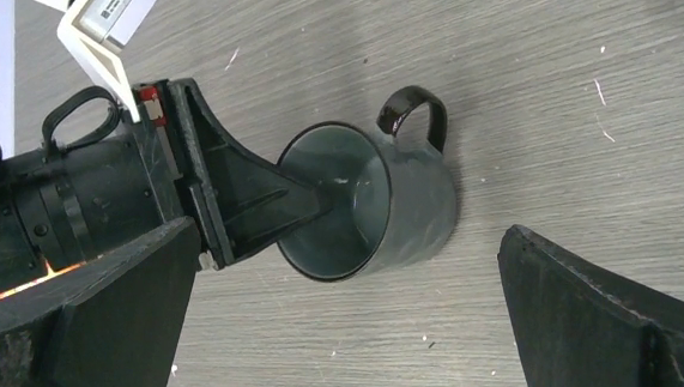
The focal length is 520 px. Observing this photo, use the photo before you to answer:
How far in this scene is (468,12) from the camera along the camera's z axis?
0.338 m

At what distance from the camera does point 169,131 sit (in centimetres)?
24.7

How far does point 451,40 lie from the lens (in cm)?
34.5

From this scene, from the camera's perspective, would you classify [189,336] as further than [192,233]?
Yes

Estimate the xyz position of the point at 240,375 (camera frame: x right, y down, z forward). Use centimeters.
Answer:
(-8.5, 15.3, 44.4)

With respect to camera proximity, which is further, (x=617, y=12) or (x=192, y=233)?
(x=617, y=12)

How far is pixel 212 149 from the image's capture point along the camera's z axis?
0.851 ft

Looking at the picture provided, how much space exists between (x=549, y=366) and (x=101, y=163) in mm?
209

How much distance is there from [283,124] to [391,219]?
0.631ft

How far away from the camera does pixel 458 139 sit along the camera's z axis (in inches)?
13.35

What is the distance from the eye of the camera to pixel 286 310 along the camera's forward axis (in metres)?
0.417

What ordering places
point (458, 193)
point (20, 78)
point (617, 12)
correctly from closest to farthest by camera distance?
1. point (617, 12)
2. point (458, 193)
3. point (20, 78)

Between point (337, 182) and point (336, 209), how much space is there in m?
0.016

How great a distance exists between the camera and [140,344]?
11.5cm

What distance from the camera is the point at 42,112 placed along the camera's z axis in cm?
66.3

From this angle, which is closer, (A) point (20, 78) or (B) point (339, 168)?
(B) point (339, 168)

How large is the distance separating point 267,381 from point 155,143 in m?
0.256

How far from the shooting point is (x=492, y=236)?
0.323 m

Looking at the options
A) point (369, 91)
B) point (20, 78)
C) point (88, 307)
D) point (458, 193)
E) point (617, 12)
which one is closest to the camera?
point (88, 307)

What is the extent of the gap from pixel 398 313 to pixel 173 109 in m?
0.204

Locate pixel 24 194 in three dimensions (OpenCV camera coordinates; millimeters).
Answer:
(-140, 0, 231)

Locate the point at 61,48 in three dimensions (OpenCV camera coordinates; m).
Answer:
(-0.349, -0.181, 0.646)
